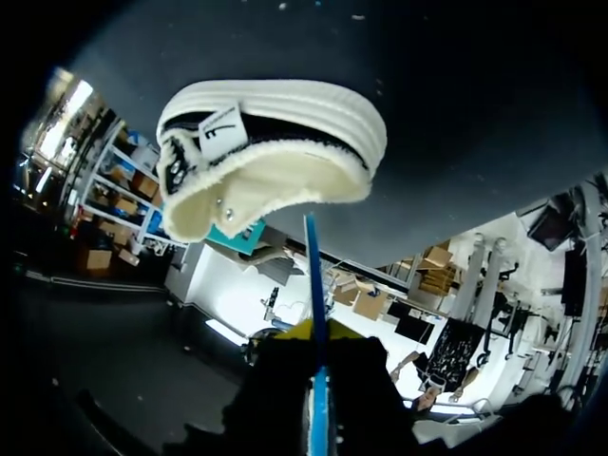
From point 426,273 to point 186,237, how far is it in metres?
3.062

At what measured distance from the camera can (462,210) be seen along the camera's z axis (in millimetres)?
147

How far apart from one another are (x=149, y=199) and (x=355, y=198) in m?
3.170

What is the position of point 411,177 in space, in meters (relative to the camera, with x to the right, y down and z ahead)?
(0.079, -0.055, 0.147)

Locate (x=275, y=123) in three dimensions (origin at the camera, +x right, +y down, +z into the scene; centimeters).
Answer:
(-2.4, -6.8, 9.7)

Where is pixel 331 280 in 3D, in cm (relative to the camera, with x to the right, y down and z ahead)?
(11.8, 31.9, 165.9)

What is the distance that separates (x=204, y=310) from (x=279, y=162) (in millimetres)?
4365

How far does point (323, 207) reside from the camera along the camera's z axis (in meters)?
0.322

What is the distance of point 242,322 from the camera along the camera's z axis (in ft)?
11.173

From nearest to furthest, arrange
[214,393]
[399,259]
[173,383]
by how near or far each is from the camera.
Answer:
[399,259] → [173,383] → [214,393]

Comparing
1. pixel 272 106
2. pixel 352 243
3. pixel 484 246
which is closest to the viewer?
pixel 272 106

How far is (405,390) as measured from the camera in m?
2.710

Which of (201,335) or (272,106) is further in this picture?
(201,335)

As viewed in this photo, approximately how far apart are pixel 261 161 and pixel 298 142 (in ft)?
0.308

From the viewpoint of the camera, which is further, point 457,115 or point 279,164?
point 279,164

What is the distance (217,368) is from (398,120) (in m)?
4.273

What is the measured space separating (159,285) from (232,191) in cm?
492.7

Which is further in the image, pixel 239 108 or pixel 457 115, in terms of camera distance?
pixel 239 108

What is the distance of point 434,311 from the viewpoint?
8.017 ft

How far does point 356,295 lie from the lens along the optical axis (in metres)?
1.833

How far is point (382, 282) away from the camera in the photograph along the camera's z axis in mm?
1331

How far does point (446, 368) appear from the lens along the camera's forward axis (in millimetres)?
1053

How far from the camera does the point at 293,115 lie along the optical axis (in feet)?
0.306
